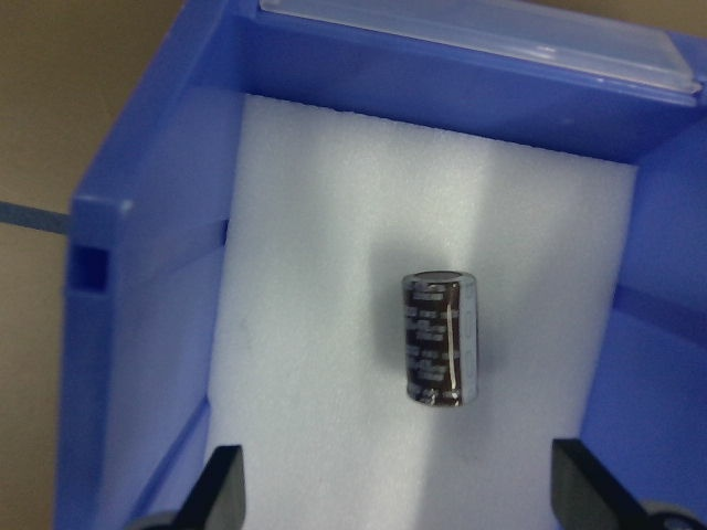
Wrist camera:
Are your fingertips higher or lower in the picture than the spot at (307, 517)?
Higher.
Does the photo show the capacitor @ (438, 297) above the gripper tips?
Yes.
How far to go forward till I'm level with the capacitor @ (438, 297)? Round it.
Roughly 2 inches.
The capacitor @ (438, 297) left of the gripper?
No.
